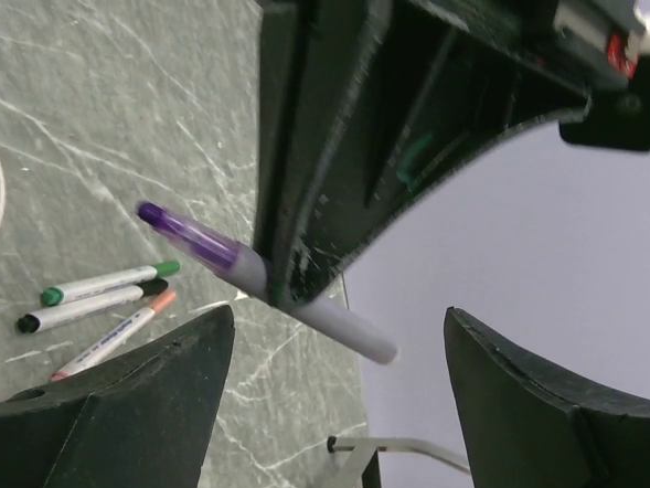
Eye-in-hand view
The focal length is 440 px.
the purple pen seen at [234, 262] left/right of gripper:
left
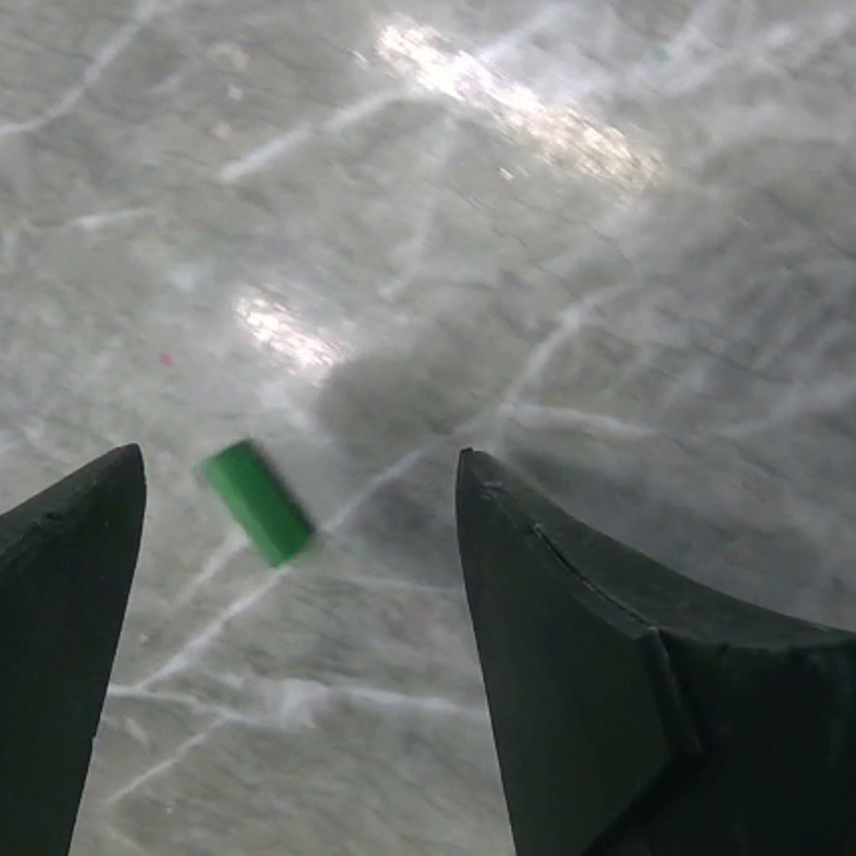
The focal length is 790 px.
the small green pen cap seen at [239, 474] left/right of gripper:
left
